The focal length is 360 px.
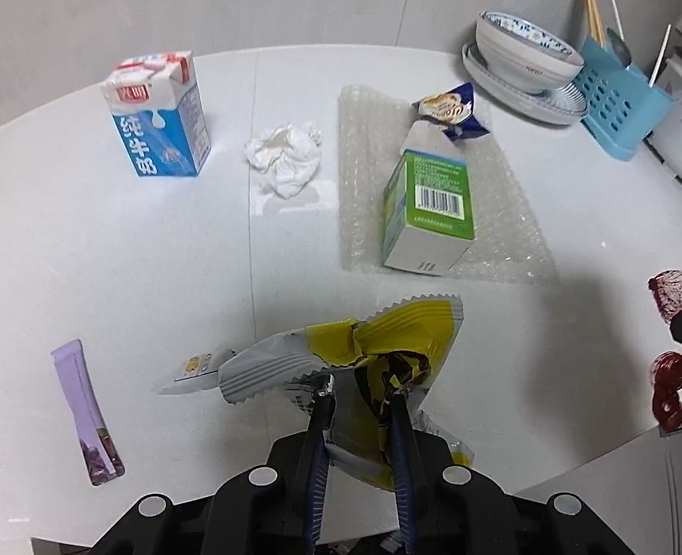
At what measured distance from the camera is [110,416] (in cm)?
19.1

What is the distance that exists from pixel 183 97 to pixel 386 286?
210mm

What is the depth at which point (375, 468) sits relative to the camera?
0.345ft

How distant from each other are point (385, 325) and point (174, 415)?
0.543 feet

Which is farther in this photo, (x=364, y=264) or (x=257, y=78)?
(x=257, y=78)

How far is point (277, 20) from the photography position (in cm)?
39.0

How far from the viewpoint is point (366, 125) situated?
33.3 cm

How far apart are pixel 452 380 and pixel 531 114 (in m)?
0.353

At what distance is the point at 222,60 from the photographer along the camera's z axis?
403 millimetres

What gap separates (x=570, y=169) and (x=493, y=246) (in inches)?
7.63

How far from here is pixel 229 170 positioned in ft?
0.978

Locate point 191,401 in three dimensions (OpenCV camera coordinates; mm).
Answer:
(-94, 74, 203)

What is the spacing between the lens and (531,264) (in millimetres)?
275

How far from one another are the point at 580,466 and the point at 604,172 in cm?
36.7

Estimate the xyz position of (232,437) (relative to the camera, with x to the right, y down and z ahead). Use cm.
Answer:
(-6.5, 9.3, 19.5)

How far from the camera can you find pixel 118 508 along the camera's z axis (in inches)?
6.39

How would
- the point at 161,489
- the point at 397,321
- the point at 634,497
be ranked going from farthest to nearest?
the point at 634,497 > the point at 161,489 > the point at 397,321

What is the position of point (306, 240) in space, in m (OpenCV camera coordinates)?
(-0.025, -0.027, 0.266)

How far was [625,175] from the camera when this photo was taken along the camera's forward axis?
37.8 cm

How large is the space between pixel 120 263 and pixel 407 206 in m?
0.214

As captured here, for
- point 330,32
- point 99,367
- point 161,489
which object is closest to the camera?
point 161,489

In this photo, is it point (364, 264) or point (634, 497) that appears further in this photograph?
point (634, 497)

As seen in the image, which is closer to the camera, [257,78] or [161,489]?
[161,489]
